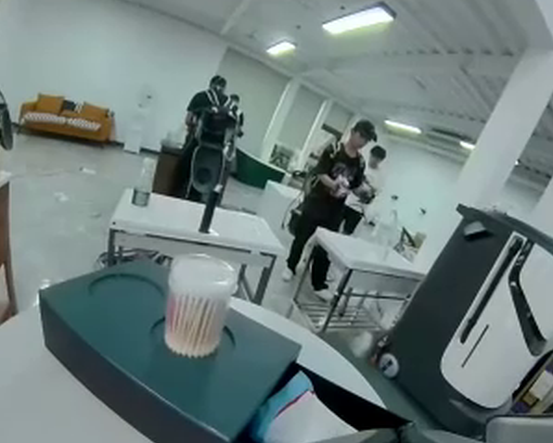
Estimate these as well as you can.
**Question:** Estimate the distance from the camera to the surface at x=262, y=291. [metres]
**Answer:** 1.40 m

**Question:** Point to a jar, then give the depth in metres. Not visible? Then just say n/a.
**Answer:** x=197, y=308, 0.25 m

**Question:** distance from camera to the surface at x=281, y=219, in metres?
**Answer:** 4.03 m

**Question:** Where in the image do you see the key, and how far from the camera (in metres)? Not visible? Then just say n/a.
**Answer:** n/a

